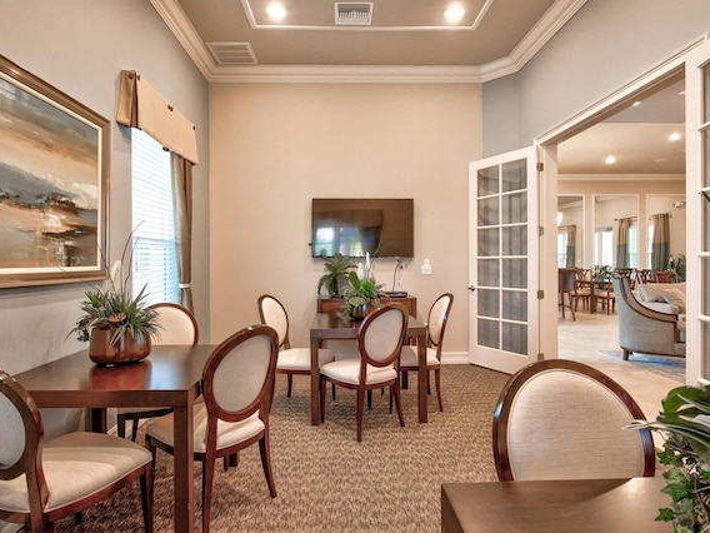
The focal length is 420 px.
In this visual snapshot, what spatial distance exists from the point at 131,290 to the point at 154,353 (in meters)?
1.02

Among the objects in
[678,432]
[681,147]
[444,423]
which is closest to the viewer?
[678,432]

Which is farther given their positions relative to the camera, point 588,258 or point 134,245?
point 588,258

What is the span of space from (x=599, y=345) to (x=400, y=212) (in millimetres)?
3768

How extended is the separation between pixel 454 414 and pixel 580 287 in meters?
8.43

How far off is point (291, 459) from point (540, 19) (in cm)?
422

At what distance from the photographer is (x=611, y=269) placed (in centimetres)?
1036

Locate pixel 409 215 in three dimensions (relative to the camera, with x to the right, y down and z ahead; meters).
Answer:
(0.63, -0.58, 4.79)

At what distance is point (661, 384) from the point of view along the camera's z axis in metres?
4.13

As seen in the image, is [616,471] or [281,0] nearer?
[616,471]

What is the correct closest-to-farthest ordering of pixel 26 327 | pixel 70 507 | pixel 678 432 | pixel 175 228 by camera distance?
pixel 678 432 → pixel 70 507 → pixel 26 327 → pixel 175 228

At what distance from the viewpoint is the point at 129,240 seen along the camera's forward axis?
313cm

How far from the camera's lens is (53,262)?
2238 millimetres

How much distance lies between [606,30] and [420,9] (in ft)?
5.05

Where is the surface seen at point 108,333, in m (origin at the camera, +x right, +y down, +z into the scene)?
(-1.17, 0.32, 2.00)

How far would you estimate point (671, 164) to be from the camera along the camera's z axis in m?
8.48

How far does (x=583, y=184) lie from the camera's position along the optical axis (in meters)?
9.71

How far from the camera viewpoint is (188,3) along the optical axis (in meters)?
3.62

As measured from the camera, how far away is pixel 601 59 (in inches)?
122

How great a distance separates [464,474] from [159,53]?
12.9ft

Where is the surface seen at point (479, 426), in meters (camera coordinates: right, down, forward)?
(0.91, 1.17, 3.06)

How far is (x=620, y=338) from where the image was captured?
208 inches

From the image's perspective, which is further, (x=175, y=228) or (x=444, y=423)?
(x=175, y=228)
